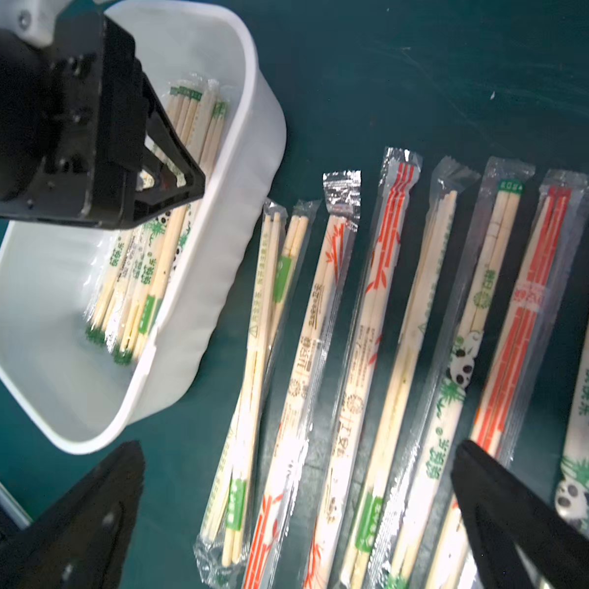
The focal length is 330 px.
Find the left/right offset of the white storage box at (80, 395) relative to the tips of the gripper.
My estimate is 14.3 centimetres to the left.
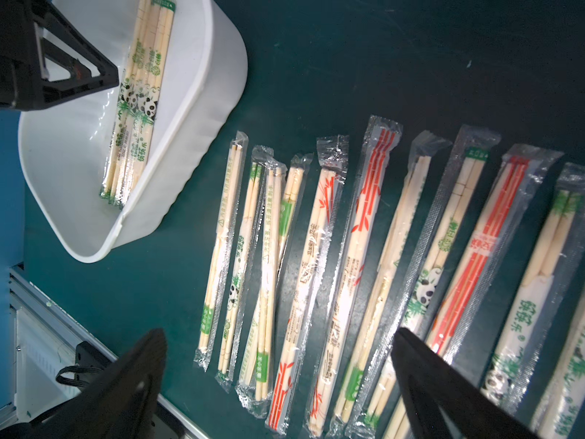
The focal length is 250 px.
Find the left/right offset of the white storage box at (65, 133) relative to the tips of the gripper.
My estimate is 22.2 centimetres to the left.
